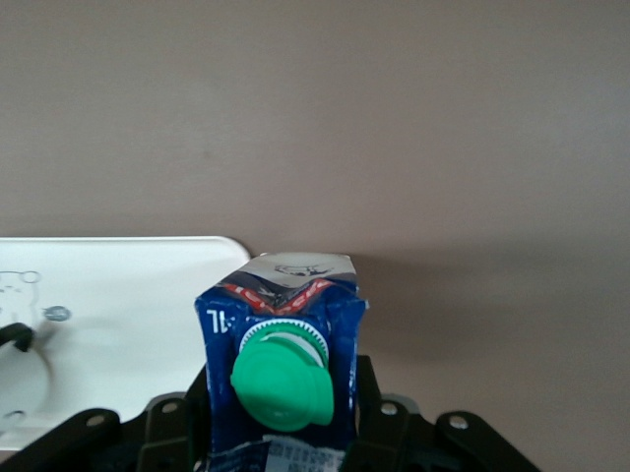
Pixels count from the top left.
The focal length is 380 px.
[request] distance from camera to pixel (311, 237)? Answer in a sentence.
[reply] The depth is 0.359 m.
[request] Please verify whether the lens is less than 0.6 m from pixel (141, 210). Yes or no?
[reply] yes
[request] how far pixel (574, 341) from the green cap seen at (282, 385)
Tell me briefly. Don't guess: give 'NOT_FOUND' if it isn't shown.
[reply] Somewhere around 0.356 m.
